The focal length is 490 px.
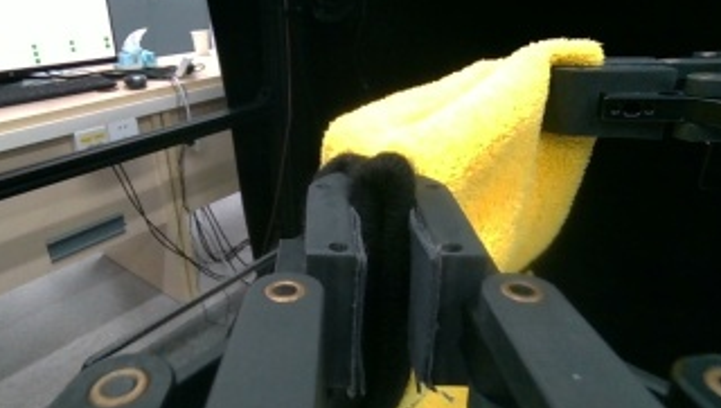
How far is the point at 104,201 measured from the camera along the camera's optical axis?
1.303 metres

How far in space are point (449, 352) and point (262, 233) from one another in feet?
4.559

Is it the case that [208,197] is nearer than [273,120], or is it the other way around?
[273,120]

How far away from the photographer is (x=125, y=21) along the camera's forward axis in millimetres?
4235

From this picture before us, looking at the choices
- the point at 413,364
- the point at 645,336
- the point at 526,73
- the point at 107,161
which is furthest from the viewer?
the point at 645,336

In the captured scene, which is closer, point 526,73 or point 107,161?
point 526,73

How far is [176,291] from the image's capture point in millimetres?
1641

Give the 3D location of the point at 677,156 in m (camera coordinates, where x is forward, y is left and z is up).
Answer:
(0.914, -0.566, 0.086)

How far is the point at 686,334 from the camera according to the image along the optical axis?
3.391 feet

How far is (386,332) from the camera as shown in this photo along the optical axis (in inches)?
3.61

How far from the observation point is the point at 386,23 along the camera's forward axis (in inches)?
46.92

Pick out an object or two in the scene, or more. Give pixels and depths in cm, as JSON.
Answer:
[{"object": "keyboard", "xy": [16, 93], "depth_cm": 123.0}]

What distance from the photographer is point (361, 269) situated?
79mm

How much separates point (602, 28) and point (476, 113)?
0.941 metres

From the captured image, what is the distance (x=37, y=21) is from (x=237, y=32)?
641 millimetres

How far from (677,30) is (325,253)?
3.333 feet

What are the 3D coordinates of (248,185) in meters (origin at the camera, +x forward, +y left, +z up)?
(1.334, 0.310, 0.051)

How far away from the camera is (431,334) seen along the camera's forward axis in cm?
8.0
